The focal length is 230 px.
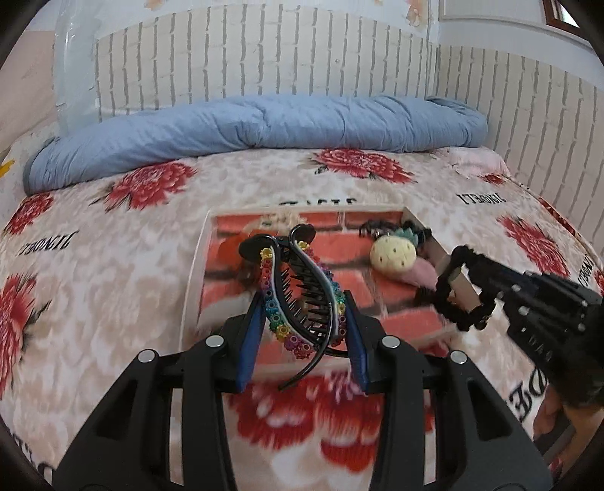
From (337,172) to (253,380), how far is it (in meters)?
0.480

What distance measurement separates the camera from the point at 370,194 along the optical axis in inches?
18.16

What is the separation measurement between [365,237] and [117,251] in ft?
1.287

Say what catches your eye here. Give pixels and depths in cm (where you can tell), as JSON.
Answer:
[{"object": "white tray", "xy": [191, 280], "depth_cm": 22.0}, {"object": "hair tie", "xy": [459, 291]}]

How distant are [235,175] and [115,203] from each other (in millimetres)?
296

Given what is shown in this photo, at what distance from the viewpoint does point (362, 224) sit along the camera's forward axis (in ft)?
1.230

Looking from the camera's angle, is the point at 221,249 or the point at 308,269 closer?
the point at 308,269

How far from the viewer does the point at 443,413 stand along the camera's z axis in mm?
48

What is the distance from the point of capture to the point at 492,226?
0.409m

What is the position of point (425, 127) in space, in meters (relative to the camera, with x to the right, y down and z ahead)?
(0.456, -0.418, 0.703)

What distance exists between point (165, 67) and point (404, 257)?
1.141m

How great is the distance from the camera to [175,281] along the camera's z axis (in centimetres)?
25.8

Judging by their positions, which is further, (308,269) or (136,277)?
(136,277)

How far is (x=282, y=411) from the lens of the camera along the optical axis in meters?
0.158

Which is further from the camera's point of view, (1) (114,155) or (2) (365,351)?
(1) (114,155)

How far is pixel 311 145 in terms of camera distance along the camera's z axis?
2.218 feet

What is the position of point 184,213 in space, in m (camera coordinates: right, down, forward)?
(-0.208, -0.047, 0.374)

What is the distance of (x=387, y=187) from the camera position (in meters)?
0.475
